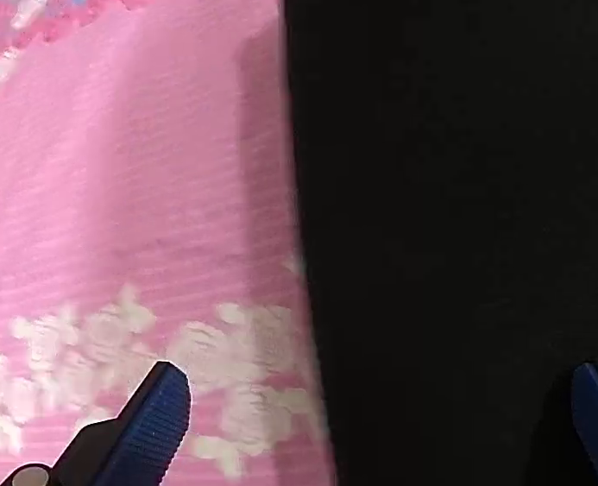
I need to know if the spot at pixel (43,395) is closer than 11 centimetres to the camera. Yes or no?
No
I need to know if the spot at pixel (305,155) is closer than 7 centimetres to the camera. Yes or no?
No
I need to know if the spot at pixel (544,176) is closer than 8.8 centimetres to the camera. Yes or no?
No
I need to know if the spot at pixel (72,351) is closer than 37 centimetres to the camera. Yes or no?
Yes
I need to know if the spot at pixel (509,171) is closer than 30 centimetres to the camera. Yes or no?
Yes
